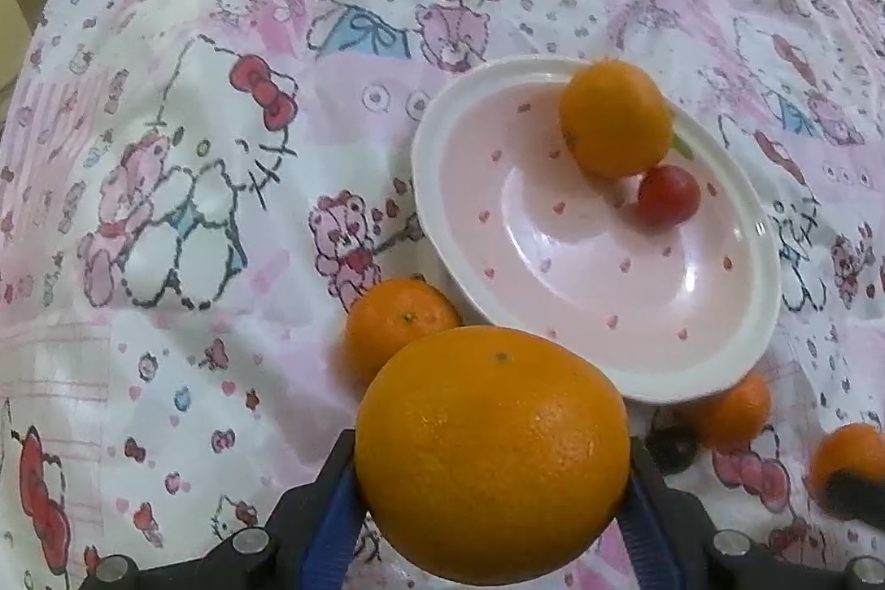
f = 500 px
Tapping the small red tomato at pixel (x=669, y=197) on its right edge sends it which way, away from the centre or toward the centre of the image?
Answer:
Toward the centre
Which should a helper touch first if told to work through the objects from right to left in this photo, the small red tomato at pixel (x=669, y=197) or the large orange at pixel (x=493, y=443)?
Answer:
The small red tomato
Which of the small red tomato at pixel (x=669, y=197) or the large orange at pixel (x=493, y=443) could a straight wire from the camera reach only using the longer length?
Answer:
The small red tomato
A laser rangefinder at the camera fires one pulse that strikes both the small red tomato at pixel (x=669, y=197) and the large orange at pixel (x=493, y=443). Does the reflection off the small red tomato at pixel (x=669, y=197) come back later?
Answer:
Yes
